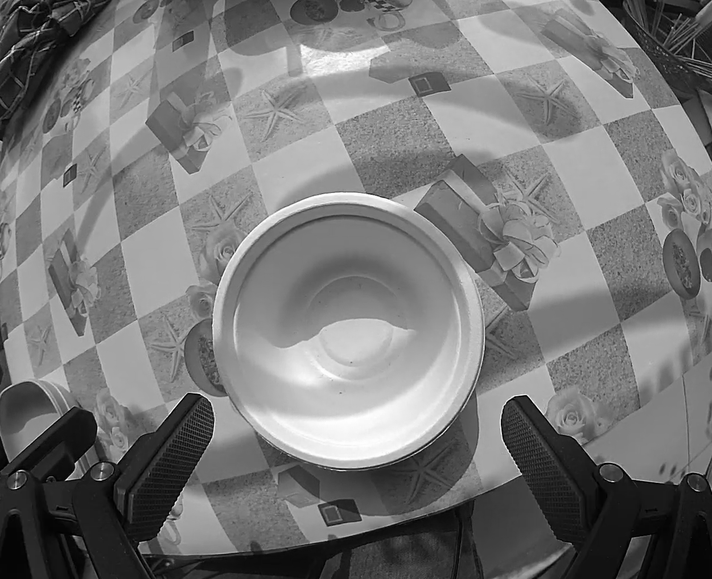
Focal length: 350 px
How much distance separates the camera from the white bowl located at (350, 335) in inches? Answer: 8.0
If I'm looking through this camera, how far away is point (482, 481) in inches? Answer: 7.5
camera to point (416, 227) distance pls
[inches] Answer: 6.1
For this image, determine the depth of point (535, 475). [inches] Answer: 3.1
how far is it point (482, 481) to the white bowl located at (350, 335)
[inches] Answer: 5.1
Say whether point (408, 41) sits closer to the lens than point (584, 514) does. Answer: no
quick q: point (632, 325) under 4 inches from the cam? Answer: no
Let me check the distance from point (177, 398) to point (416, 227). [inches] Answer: 7.9
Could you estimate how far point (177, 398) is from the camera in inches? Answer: 8.8
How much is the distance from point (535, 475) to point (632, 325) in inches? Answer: 6.9
